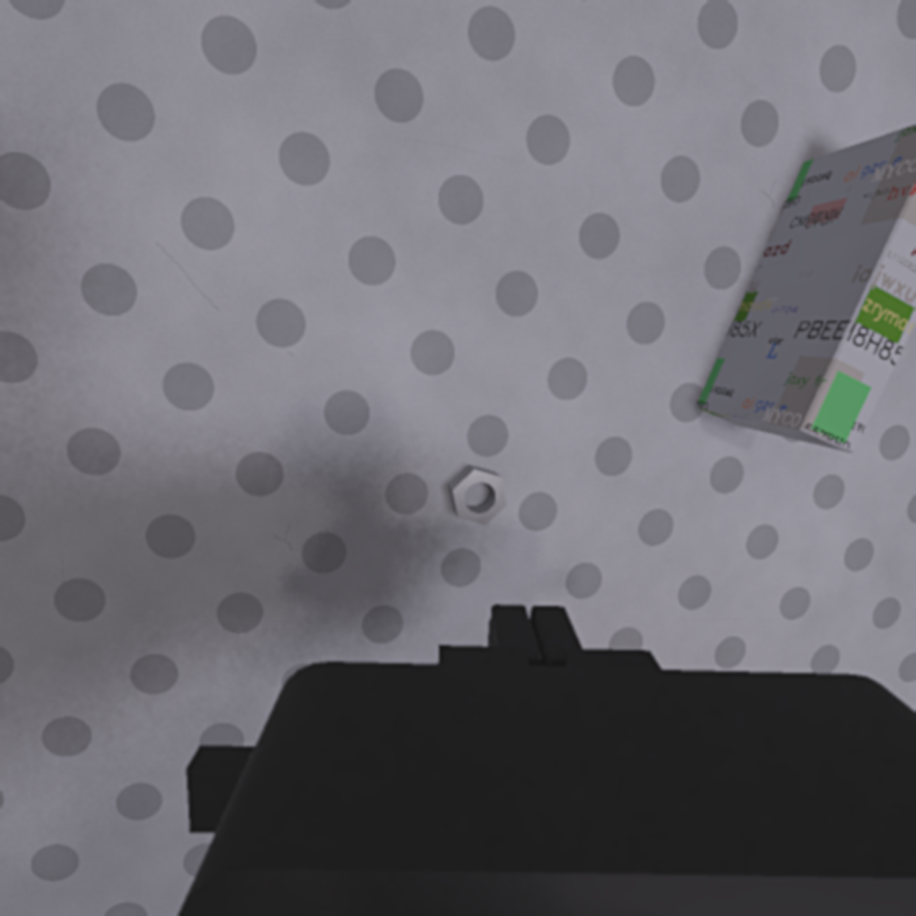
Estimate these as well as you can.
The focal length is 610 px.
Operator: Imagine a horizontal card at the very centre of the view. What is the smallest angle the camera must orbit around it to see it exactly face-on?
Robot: 17°.
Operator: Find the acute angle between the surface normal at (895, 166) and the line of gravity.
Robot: 90°.
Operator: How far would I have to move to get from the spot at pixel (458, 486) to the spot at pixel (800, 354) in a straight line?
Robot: 12.6cm.
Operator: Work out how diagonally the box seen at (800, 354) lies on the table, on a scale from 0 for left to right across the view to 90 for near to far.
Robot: 68°.
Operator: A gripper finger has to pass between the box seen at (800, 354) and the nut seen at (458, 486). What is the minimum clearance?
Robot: 8.8cm.
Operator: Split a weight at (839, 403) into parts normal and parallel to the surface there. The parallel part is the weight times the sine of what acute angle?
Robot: 0°.
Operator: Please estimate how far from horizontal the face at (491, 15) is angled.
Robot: 0°.
